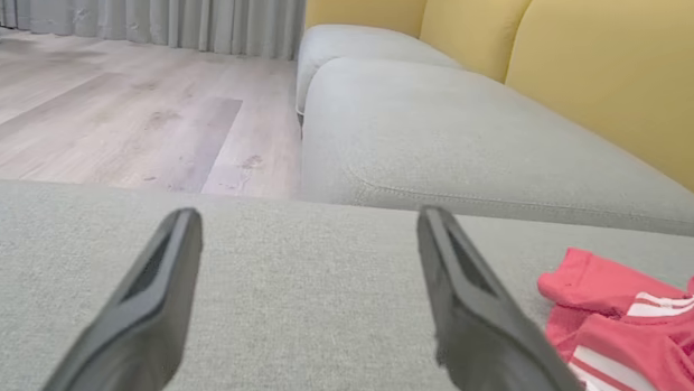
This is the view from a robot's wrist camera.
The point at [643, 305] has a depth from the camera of one foot.
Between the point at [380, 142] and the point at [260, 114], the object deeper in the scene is the point at [260, 114].
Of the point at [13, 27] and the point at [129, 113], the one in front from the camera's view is the point at [129, 113].
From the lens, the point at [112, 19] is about twelve feet away.
